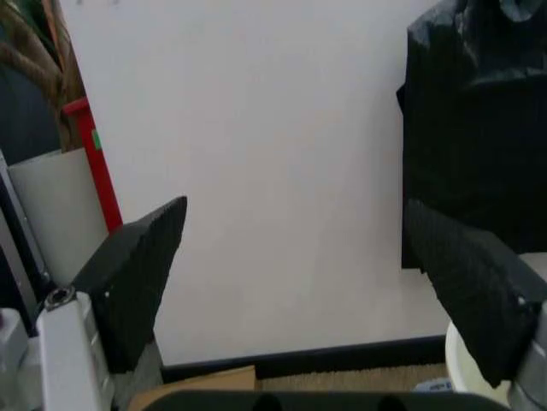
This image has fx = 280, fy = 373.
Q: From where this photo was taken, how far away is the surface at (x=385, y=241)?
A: Around 0.540 m
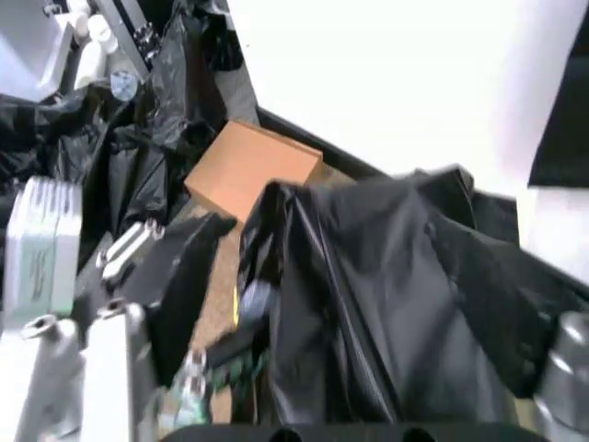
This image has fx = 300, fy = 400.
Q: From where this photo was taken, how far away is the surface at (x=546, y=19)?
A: Around 0.267 m
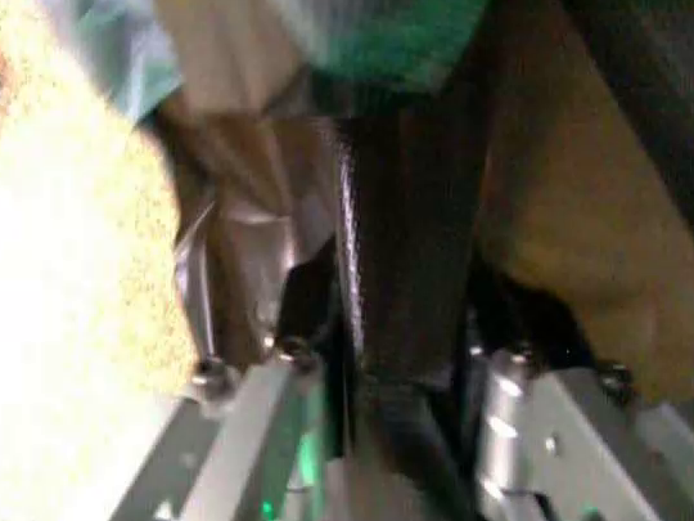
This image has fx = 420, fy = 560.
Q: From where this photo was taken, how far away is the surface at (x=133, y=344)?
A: Around 0.310 m
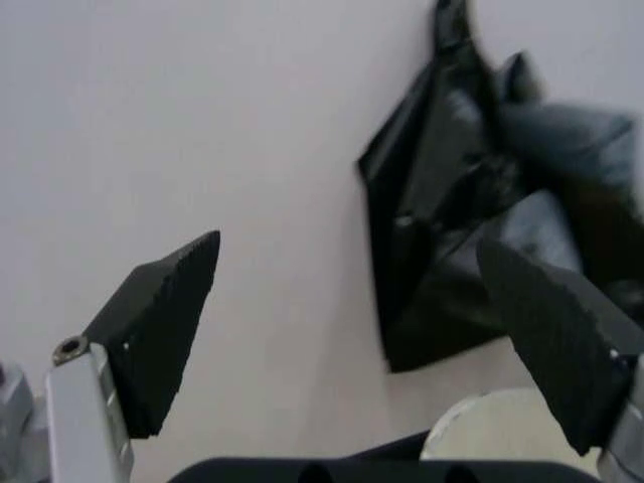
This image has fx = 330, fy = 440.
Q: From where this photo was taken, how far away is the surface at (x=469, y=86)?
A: Around 0.431 m
